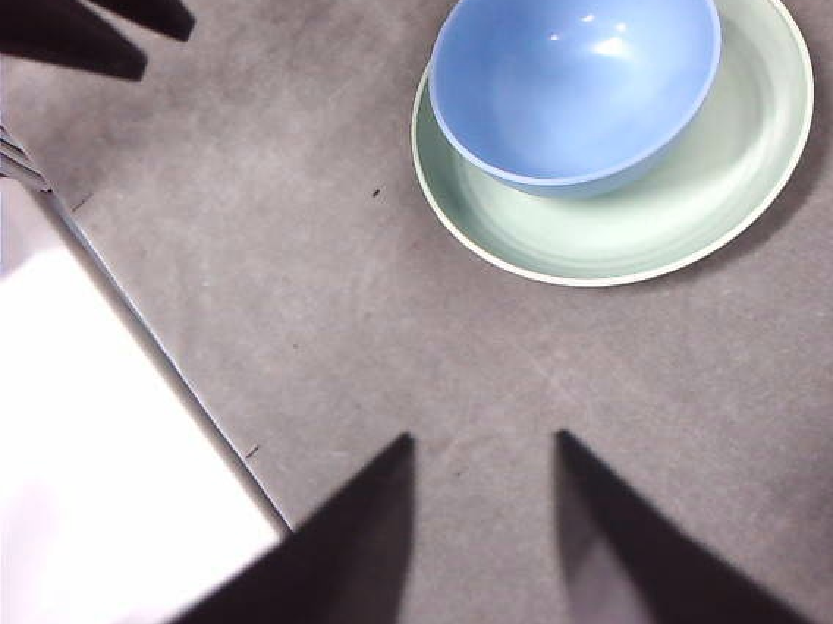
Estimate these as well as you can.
**Question:** lateral offset of the bowl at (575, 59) from the gripper fingers, in meters? Count left as positive.
**Answer:** -0.052

**Question:** In the camera's picture, would you move the gripper up or down to point at the bowl?
**Answer:** up

**Question:** Which way must you shift to be aligned with the plate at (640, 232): left or right?
**Answer:** right

**Question:** From the fingertips, how far forward (along the gripper axis) is the plate, in meters?
**Answer:** 0.216

**Question:** Along the direction of approach, how far does the bowl lie ahead of the tips, in meters?
**Answer:** 0.282

